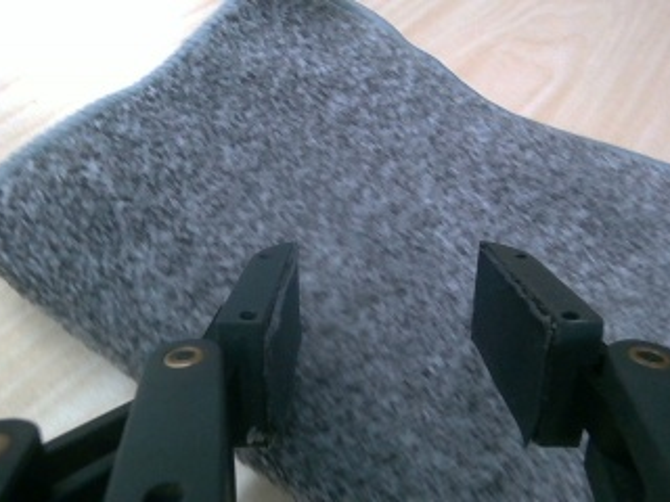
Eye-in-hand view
Operator: Guess how far the cloth at (444, 176) is from the lens. (Unit: centimetres) Roughly is fine.
Robot: 15 centimetres
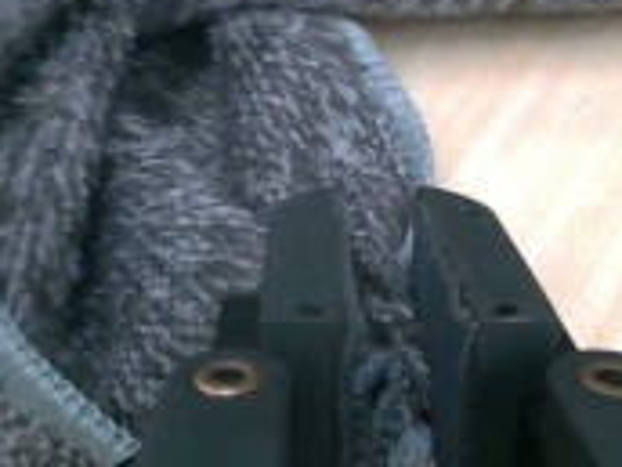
Operator: Guess how far point (479, 302) is from the lens. (Unit: centimetres) Roughly is fine.
Robot: 8 centimetres
